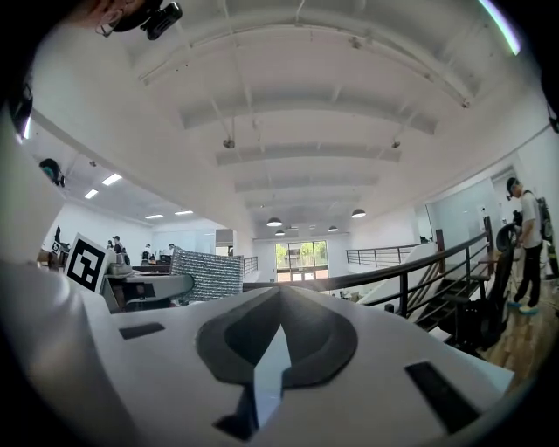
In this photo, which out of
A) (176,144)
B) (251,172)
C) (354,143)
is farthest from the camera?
(251,172)

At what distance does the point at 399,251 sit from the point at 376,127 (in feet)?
12.58

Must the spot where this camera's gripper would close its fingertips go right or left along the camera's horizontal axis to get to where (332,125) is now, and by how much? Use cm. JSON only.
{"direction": "right", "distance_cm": 110.0}

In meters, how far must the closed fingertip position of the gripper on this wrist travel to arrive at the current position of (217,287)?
0.15

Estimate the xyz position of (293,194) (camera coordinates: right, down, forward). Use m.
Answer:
(0.422, -1.089, 4.967)

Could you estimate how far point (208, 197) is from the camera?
130.23 inches

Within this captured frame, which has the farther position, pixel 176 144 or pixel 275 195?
pixel 275 195

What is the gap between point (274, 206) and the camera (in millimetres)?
5537

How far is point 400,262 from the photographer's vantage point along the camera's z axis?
3469 millimetres

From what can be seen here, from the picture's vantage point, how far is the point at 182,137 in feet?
6.71

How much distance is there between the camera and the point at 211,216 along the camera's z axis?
3552 millimetres

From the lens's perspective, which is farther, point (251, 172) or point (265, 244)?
point (265, 244)

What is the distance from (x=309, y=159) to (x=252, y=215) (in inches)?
150.21

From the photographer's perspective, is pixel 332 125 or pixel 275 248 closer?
pixel 332 125

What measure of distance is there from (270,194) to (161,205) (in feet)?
15.29

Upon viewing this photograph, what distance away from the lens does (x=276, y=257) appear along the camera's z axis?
270.91 inches

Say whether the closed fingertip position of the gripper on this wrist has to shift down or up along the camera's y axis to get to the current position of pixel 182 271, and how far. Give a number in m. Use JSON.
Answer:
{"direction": "down", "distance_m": 0.026}

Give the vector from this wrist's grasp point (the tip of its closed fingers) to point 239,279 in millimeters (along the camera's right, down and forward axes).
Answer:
(-72, 53, 122)

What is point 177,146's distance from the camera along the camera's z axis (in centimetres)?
201.4

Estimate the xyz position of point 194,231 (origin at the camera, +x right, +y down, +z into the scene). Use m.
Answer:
(-3.987, 0.414, 5.368)

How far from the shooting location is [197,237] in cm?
529.4

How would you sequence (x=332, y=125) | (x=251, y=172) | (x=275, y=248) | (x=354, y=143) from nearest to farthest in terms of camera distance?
(x=332, y=125), (x=354, y=143), (x=251, y=172), (x=275, y=248)

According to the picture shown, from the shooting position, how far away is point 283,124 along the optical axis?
2.37 metres

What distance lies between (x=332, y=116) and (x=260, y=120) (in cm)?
145.1

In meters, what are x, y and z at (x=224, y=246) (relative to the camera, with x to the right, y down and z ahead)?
(-2.371, 0.996, 5.194)

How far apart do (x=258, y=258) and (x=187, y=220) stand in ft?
13.39

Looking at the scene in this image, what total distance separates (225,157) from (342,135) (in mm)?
3007
